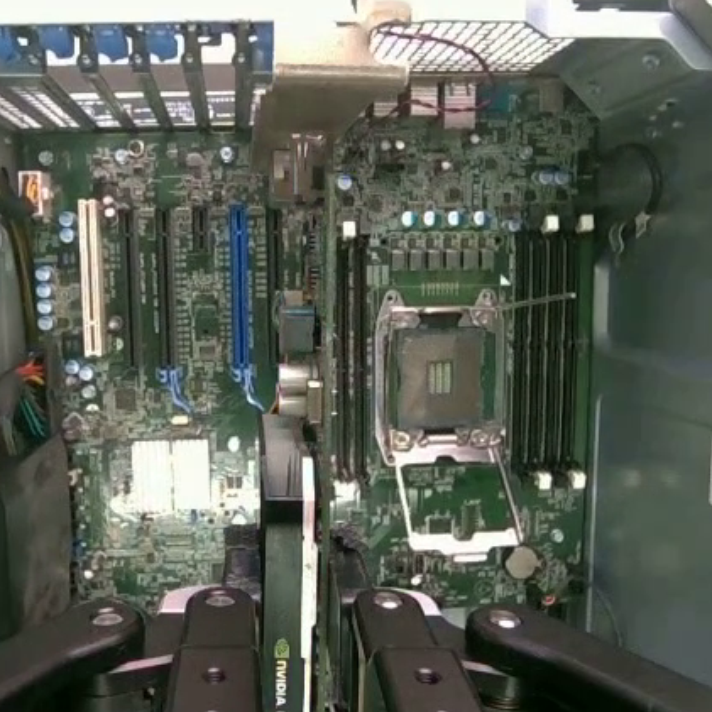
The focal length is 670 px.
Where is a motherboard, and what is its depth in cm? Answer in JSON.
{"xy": [403, 306], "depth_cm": 38.2}
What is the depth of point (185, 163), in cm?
37.2
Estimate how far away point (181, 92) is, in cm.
29.6
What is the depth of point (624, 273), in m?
0.360
